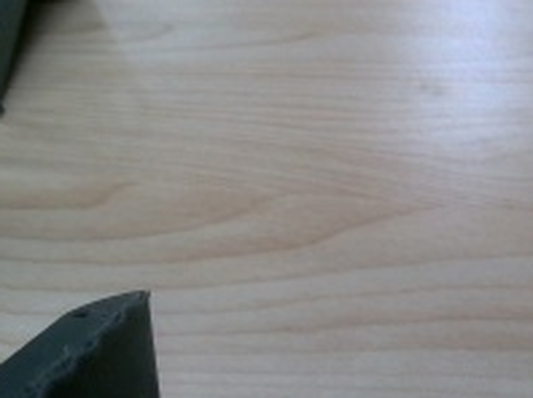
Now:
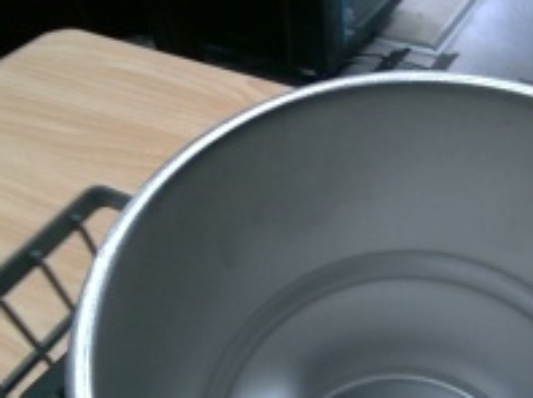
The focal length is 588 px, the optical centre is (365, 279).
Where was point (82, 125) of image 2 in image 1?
out of view
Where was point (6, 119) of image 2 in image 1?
out of view
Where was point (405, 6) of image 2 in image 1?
out of view
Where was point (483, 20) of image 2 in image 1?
out of view
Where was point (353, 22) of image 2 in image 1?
out of view
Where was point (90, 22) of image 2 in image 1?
out of view
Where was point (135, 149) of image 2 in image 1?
out of view
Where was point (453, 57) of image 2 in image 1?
out of view
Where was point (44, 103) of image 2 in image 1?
out of view
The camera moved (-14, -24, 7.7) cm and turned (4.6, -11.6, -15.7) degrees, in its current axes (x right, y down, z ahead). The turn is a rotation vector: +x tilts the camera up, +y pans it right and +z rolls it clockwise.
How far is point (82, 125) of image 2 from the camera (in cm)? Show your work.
Match in image 1: out of view, so can't triangulate
Depth ≈ 42.2 cm
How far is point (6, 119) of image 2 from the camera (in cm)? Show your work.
Match in image 1: out of view, so can't triangulate
Depth ≈ 42.8 cm
